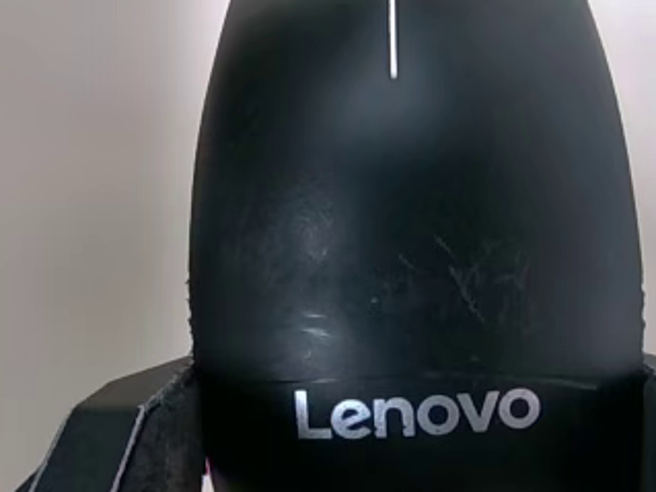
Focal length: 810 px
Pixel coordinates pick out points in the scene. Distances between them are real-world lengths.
Tell me the distance between point (564, 353) and point (453, 229).
1.8 cm.
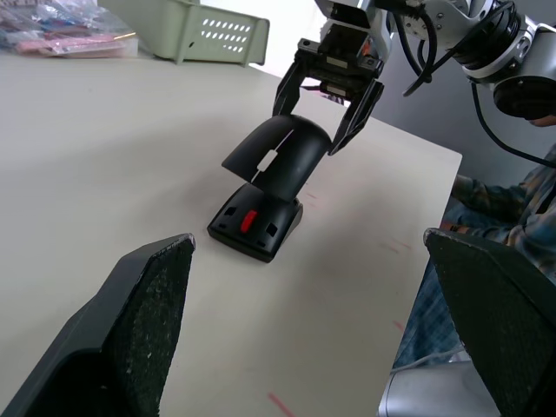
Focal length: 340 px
Tell me the distance between point (234, 366) and point (492, 230).
93.3 cm.
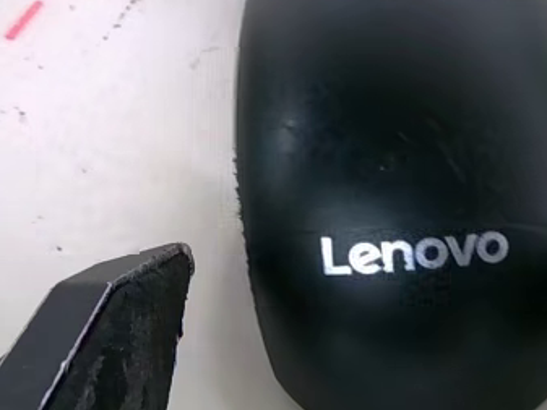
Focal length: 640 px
Tell me the distance between point (398, 135) and point (73, 192).
6.7 cm.
